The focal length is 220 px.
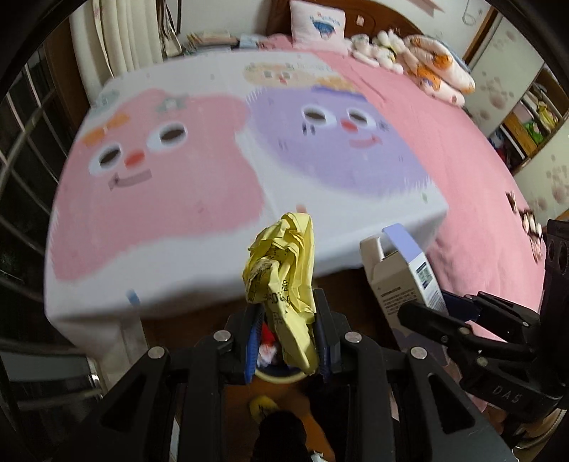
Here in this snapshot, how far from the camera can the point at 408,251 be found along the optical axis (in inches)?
5.36

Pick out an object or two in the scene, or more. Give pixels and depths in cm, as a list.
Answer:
- bedspread [178,199]: 23.8 cm

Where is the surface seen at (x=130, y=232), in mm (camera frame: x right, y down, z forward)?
(-179, -9, 211)

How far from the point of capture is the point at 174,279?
202mm

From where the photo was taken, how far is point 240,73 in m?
0.392

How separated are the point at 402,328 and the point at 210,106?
16.35 inches

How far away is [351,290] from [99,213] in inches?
36.88

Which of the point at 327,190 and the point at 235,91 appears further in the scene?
the point at 235,91

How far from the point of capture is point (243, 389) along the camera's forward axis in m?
0.695

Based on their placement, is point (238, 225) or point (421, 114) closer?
point (238, 225)

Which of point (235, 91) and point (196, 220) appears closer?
point (196, 220)

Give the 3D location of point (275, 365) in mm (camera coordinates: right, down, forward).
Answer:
(-31, 431, 670)

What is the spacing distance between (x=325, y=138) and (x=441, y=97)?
169.2 centimetres

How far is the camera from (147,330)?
66.0 cm

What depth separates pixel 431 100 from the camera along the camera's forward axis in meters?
1.042

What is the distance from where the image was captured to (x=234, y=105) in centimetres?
32.9

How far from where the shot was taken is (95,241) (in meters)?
0.196

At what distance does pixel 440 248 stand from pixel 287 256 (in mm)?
580
